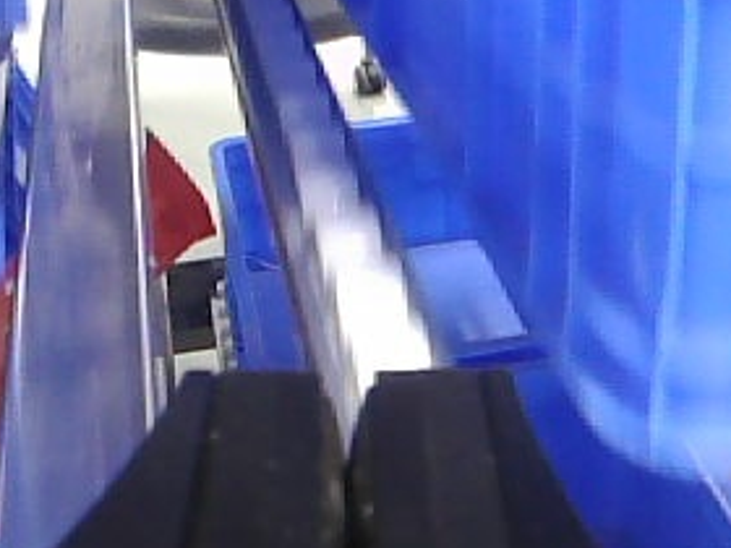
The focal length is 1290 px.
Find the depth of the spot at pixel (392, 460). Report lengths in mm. approx. 102 mm
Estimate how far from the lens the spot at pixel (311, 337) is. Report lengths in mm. approx. 393 mm
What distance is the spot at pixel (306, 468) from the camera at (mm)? approx. 101 mm
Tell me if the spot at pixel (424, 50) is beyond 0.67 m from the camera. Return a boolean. false
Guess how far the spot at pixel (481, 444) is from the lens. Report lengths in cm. approx. 10.4 cm
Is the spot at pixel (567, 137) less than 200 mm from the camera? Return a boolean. false
